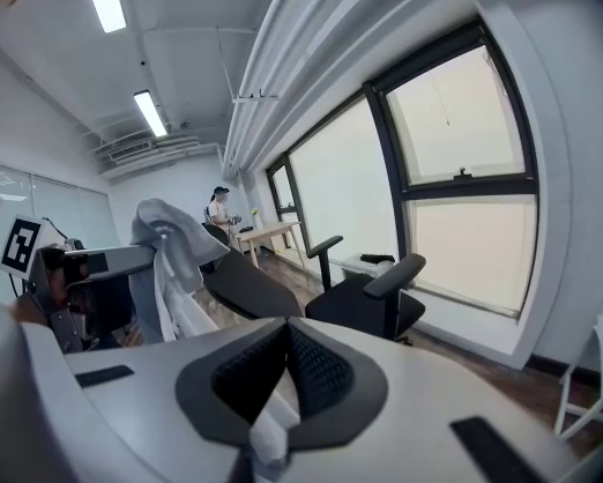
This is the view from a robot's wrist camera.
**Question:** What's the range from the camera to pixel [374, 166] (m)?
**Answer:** 1.35

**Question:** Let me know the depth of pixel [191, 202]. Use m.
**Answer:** 3.48

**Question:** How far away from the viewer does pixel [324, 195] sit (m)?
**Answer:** 2.11

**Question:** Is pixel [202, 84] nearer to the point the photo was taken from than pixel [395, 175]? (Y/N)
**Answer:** N

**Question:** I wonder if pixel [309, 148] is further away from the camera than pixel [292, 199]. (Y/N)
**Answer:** N

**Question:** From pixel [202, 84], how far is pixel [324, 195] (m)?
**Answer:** 2.66

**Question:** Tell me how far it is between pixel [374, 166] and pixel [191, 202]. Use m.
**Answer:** 3.80

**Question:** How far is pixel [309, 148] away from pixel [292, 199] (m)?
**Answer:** 0.85

